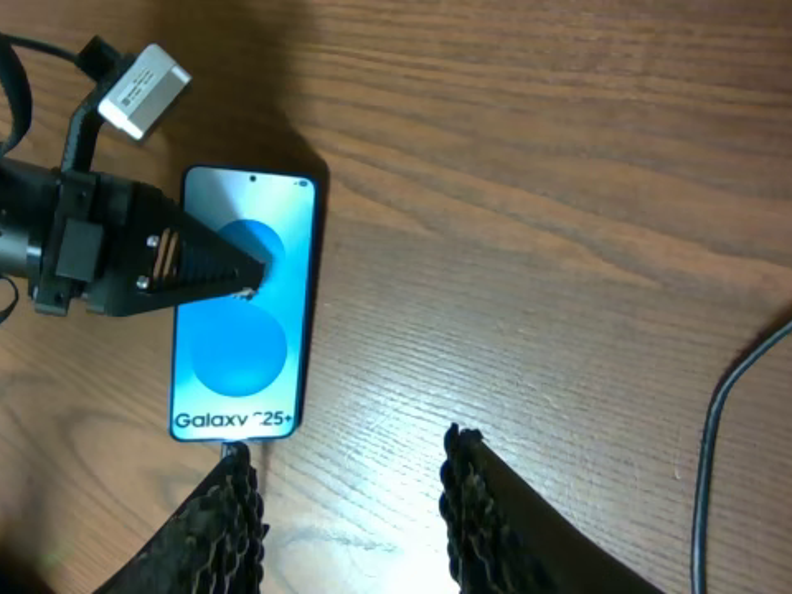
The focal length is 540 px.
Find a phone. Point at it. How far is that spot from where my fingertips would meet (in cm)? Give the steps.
Where the fingertips would meet: at (332, 491), depth ≈ 9.5 cm
Phone: at (241, 337), depth ≈ 31.1 cm
Forward = object depth - fingertip depth = 31.1 - 9.5 = 21.6 cm
Right of the fingertips ≈ -5.3 cm
Down from the fingertips ≈ -1.0 cm
Distance = √(forward² + right² + down²) = √(21.6² + (-5.3)² + (-1.0)²) = 22.3 cm
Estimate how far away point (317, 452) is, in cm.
32.7
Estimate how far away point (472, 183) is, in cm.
27.4
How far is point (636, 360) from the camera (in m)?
0.246
